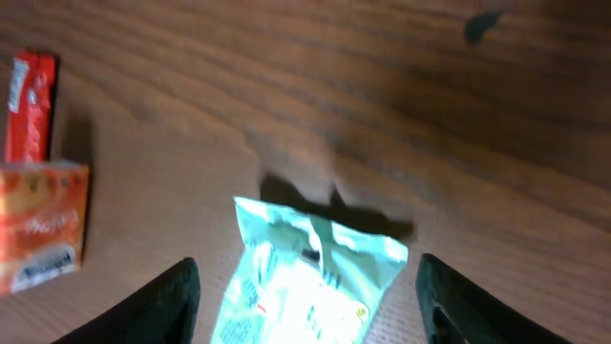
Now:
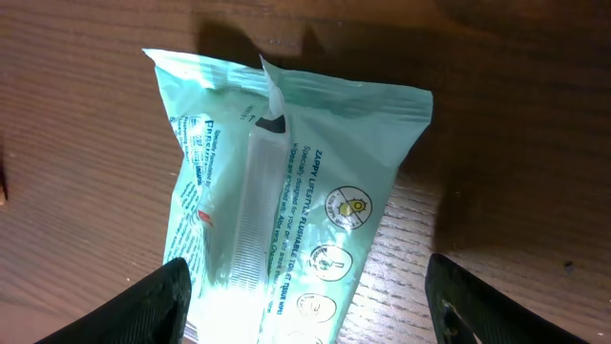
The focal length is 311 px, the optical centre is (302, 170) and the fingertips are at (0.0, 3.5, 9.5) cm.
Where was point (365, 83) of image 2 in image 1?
[368, 234]
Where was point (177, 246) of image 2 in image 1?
[231, 320]
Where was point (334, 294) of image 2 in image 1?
out of view
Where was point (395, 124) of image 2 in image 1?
[386, 262]
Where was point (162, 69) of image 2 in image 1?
[241, 207]
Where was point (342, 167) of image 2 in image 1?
[353, 287]
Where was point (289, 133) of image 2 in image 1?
[322, 261]
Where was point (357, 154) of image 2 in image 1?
[362, 280]
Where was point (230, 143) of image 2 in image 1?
[284, 264]
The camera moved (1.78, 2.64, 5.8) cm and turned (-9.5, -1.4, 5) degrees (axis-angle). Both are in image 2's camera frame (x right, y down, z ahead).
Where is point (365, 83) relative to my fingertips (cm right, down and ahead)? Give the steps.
Same point in image 1: (368, 234)
Lens distortion: small
Corrected for the turn = (368, 234) rotated by (9.5, 1.4, -5) degrees = (378, 176)
Disparity in y = 176 − 83 = 93 px
Pixels from centre = 176 − 170 = 6 px
Depth = (focal length × move down − pixels from centre × move ahead) / disparity = (311 × 2.64 − 6 × 5.8) / 93 = (821.04 − 34.8) / 93 = 786.24 / 93 = 8.5 cm
Right of the camera = (x − centre x) × depth / focal length = (365 − 302) × 8.5 / 311 = 1.7 cm
Down from the camera = (y − centre y) × depth / focal length = (83 − 170) × 8.5 / 311 = -2.4 cm
From the fingertips = (right, down, depth) − fingertips = (1.7, -2.4, 8.5) − (0.0, 3.5, 9.5) = (1.7, -5.9, -1.0) cm
Between the fingers? no
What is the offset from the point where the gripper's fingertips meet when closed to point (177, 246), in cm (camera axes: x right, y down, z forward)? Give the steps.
Same point in image 1: (231, 320)
Lens distortion: small
Corrected for the turn = (231, 320) rotated by (9.5, 1.4, -5) degrees = (253, 265)
Disparity in x = 253 − 177 = 76 px
Pixels from centre = 253 − 302 = -49 px
Depth = (focal length × move right − pixels from centre × move ahead) / disparity = (311 × 1.78 − (-49) × 5.8) / 76 = (553.58 − (-284.2)) / 76 = 837.78 / 76 = 11.0 cm
Right of the camera = (x − centre x) × depth / focal length = (177 − 302) × 11.0 / 311 = -4.4 cm
Down from the camera = (y − centre y) × depth / focal length = (246 − 170) × 11.0 / 311 = 2.7 cm
From the fingertips = (right, down, depth) − fingertips = (-4.4, 2.7, 11.0) − (0.0, 3.5, 9.5) = (-4.4, -0.8, 1.5) cm
Between the fingers? no
